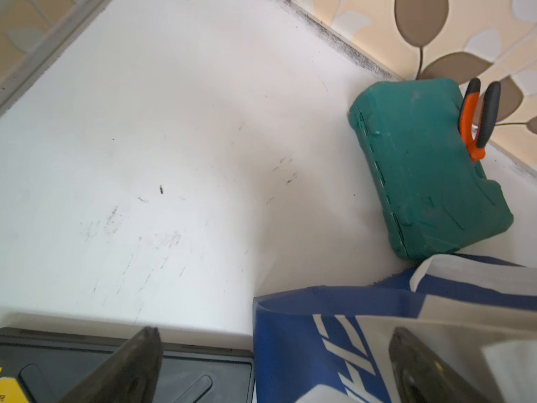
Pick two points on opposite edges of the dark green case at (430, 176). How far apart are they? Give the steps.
Physical size ≈ 23.5 cm
Edge pixels: (392, 82), (459, 248)
Apparent size = √((459 − 392)² + (248 − 82)²) = 179 px
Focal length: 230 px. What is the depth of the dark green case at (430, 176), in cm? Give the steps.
Depth = focal length × physical size ÷ apparent size = 230 × 23.5 ÷ 179 = 30.2 cm
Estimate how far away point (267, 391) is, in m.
0.197
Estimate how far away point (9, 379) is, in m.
0.200
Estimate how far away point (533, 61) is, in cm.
35.7
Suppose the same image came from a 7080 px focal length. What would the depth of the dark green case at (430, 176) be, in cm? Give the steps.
Depth = focal length × physical size ÷ apparent size = 7080 × 23.5 ÷ 179 = 929.5 cm
